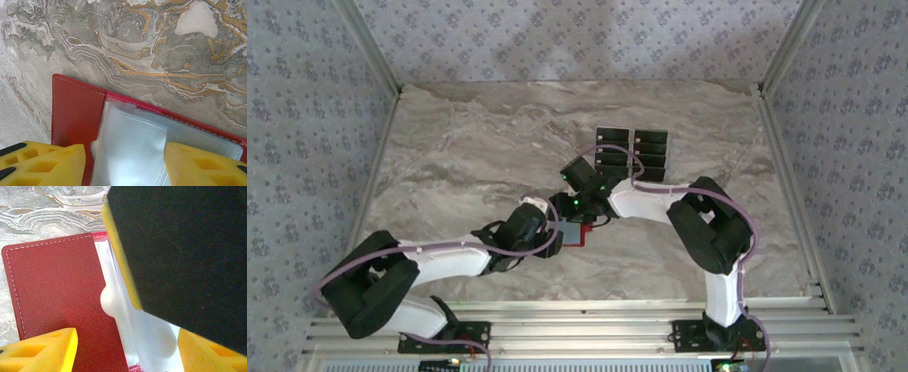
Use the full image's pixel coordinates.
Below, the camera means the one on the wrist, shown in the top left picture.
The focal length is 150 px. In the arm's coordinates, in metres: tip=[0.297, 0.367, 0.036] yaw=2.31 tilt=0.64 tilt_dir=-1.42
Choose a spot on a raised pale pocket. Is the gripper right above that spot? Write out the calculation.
Raised pale pocket: at (131, 143)
Where the gripper would land: (134, 143)
Error right in the picture ≈ -0.003 m
Error up in the picture ≈ -0.002 m
Picture right, in the arm's axes = (cos(yaw), sin(yaw)) = (cos(2.31), sin(2.31)) = (-0.674, 0.739)
Picture up, in the arm's axes = (-sin(yaw), cos(yaw)) = (-0.739, -0.674)
Move = error right · picture right + error up · picture up = -0.003 · (-0.674, 0.739) + (-0.002) · (-0.739, -0.674) = (0.004, -0.001) m
Target = tip + move = (0.297, 0.367) + (0.004, -0.001) = (0.301, 0.366) m
Length of the move = √(0.004² + (-0.001)²) = 0.004 m
Lined up (within 0.02 m)? 0.004 < 0.02, so yes
